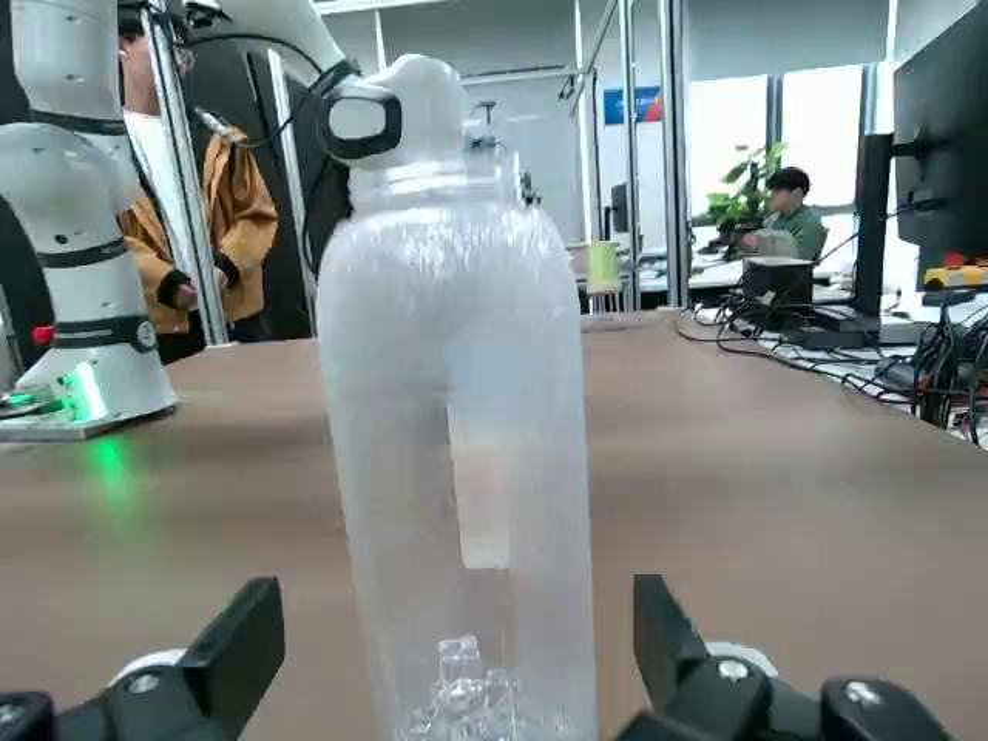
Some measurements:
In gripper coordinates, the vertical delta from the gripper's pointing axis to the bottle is 5.7 centimetres up.
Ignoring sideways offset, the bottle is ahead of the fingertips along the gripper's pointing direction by 2.4 centimetres.
